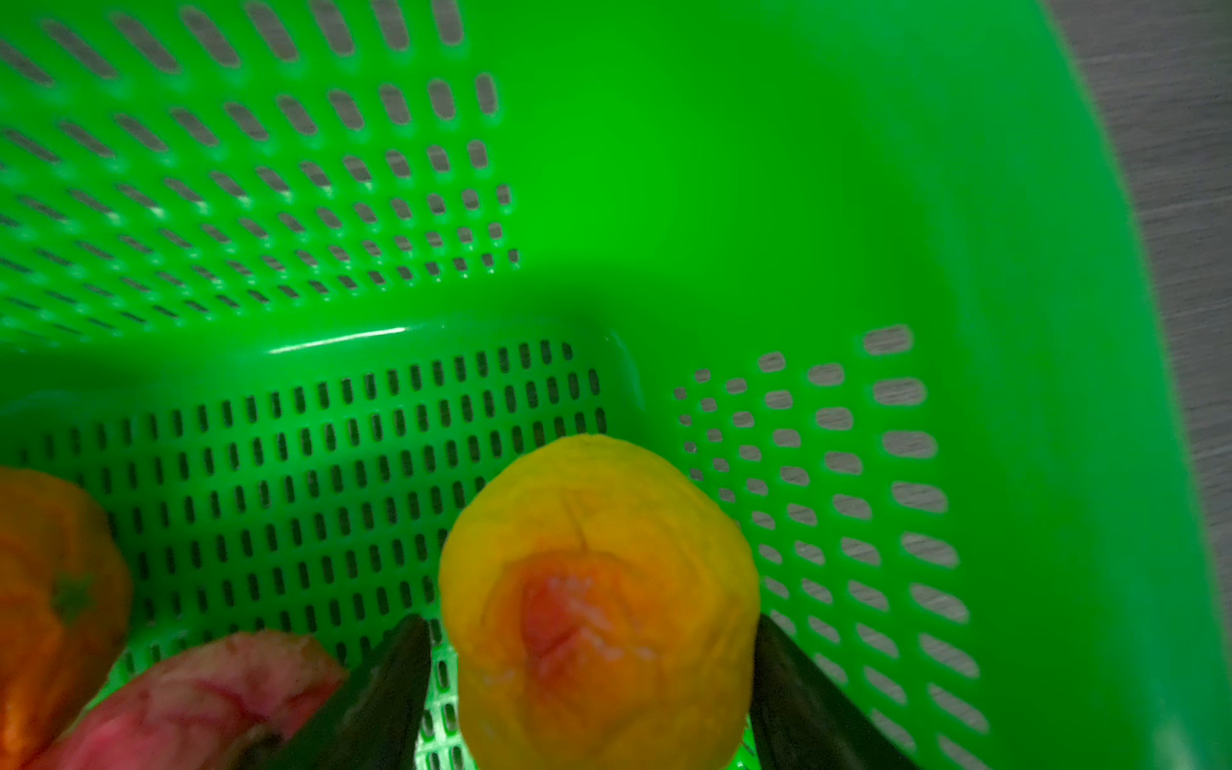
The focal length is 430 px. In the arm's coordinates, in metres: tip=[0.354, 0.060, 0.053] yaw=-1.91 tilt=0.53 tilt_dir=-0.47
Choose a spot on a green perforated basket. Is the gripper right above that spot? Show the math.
Green perforated basket: at (999, 199)
Where the gripper would land: (598, 633)
Error right in the image ≈ 0.040 m
Error up in the image ≈ 0.067 m
Image right, in the arm's axes = (cos(yaw), sin(yaw)) = (cos(-1.91), sin(-1.91)) = (-0.333, -0.943)
Image up, in the arm's axes = (-sin(yaw), cos(yaw)) = (0.943, -0.333)
Move = error right × image right + error up × image up = 0.040 × (-0.333, -0.943) + 0.067 × (0.943, -0.333) = (0.050, -0.060) m
Goal = tip + move = (0.354, 0.060) + (0.050, -0.060) = (0.404, 0.000) m
Length of the move = √(0.050² + (-0.060)²) = 0.078 m
Lined up (within 0.02 m)? 0.078 ≥ 0.02, so no
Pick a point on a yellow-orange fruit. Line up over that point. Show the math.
Yellow-orange fruit: at (600, 587)
Where the gripper would land: (598, 633)
Error right in the image ≈ -0.002 m
Error up in the image ≈ 0.017 m
Image right, in the arm's axes = (cos(yaw), sin(yaw)) = (cos(-1.91), sin(-1.91)) = (-0.333, -0.943)
Image up, in the arm's axes = (-sin(yaw), cos(yaw)) = (0.943, -0.333)
Move = error right × image right + error up × image up = -0.002 × (-0.333, -0.943) + 0.017 × (0.943, -0.333) = (0.017, -0.004) m
Goal = tip + move = (0.354, 0.060) + (0.017, -0.004) = (0.371, 0.056) m
Length of the move = √(0.017² + (-0.004)²) = 0.017 m
Lined up before the move (within 0.02 m)? 0.017 < 0.02, so yes
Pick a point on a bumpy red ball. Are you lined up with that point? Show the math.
Bumpy red ball: at (199, 693)
Where the gripper would land: (598, 633)
Error right in the image ≈ -0.076 m
Error up in the image ≈ -0.004 m
Image right, in the arm's axes = (cos(yaw), sin(yaw)) = (cos(-1.91), sin(-1.91)) = (-0.333, -0.943)
Image up, in the arm's axes = (-sin(yaw), cos(yaw)) = (0.943, -0.333)
Move = error right × image right + error up × image up = -0.076 × (-0.333, -0.943) + (-0.004) × (0.943, -0.333) = (0.022, 0.073) m
Goal = tip + move = (0.354, 0.060) + (0.022, 0.073) = (0.376, 0.133) m
Length of the move = √(0.022² + 0.073²) = 0.076 m
Lined up (within 0.02 m)? 0.076 ≥ 0.02, so no
